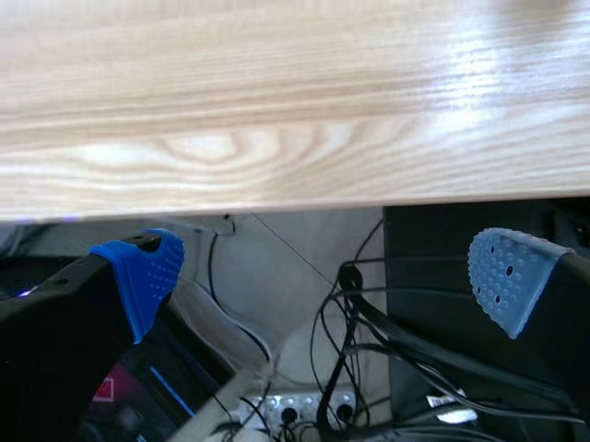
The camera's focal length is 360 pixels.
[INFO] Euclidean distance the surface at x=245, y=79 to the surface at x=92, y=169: 3.4 inches
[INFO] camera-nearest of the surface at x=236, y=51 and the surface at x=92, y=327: the surface at x=92, y=327
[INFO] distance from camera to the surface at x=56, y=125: 7.1 inches
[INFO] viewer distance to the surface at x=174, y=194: 6.6 inches
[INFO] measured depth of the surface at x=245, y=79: 6.6 inches
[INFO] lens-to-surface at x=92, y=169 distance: 6.9 inches
